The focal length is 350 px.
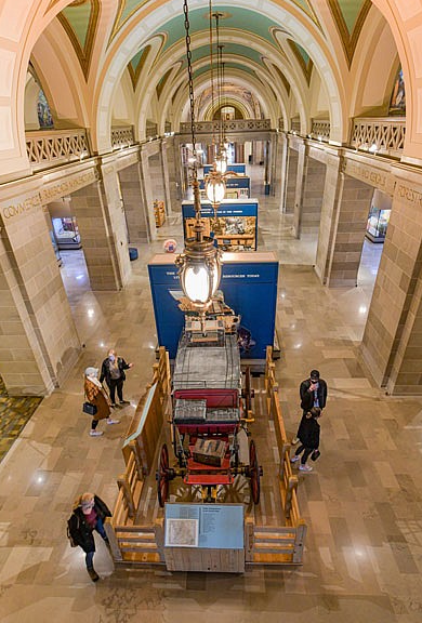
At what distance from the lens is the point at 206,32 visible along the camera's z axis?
1462cm

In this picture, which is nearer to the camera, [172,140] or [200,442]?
[200,442]

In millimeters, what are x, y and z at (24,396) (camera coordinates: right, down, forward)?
(-4072, 1847, 7731)

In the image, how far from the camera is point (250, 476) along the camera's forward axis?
5.28 meters

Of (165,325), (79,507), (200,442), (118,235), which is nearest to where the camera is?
(79,507)

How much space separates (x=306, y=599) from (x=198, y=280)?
13.2 ft

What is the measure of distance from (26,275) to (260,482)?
5.60 meters

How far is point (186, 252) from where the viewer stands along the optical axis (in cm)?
394

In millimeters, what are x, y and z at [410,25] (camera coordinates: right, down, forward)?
(3074, -4412, 5385)

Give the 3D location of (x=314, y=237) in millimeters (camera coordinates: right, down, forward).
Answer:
(4966, -3575, 16940)

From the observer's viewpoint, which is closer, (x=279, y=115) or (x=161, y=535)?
(x=161, y=535)

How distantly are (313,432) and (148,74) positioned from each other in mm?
15002

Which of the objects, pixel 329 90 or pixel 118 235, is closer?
pixel 329 90

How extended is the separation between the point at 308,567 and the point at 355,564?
23.9 inches

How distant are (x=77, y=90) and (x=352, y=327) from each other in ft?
32.0

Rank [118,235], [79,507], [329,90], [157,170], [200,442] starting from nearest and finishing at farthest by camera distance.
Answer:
[79,507] < [200,442] < [329,90] < [118,235] < [157,170]

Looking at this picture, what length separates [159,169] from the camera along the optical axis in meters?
20.3

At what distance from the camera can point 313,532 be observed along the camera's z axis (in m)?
4.97

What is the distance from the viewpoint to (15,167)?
6.36 metres

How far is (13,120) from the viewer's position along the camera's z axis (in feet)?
20.0

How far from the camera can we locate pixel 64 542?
4.99 m

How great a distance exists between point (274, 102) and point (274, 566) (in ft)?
81.2

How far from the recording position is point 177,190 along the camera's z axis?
25.4 m
